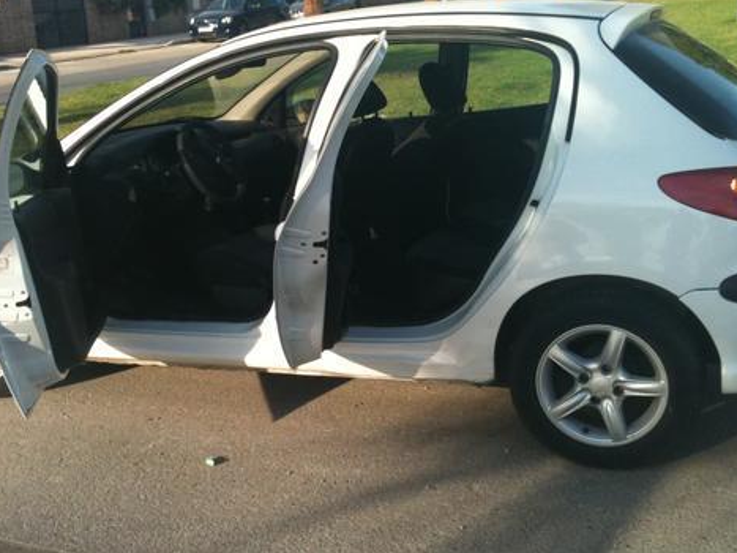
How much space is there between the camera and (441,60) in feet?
16.1

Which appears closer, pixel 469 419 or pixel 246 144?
pixel 469 419

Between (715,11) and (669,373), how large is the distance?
25.4 m

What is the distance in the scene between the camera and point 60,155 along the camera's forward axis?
3.95m

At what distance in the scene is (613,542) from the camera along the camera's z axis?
3.17 meters

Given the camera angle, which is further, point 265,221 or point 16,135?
point 265,221

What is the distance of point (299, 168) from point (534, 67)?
1380mm

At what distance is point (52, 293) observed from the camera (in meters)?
3.62

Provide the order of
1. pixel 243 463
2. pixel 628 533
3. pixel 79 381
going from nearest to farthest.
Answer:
pixel 628 533 → pixel 243 463 → pixel 79 381

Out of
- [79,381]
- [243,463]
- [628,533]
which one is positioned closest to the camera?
[628,533]

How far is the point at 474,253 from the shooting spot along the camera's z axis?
4.27 metres

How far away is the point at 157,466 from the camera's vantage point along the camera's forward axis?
381cm

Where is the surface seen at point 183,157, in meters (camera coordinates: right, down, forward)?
(-0.80, -0.52, 4.22)

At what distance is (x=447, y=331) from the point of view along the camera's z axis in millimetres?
3691

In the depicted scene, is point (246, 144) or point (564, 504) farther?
point (246, 144)

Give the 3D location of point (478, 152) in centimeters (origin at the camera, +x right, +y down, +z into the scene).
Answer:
(53, -60, 471)

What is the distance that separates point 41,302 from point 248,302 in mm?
903

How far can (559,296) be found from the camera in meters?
3.50

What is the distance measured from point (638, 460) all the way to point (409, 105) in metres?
2.55

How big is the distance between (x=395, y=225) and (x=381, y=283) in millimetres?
368

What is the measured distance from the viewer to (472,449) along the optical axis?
151 inches

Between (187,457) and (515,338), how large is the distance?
1.37m

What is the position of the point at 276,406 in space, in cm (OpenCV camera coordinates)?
(-40, 57, 427)
